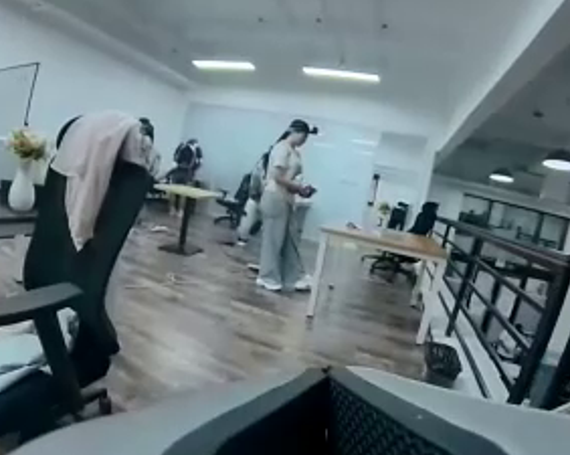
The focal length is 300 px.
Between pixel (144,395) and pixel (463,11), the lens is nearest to pixel (144,395).
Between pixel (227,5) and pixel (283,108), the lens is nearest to pixel (227,5).
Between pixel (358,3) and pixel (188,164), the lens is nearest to pixel (358,3).
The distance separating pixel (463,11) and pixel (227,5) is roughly 11.8 feet.
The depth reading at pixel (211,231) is 16.3 feet.
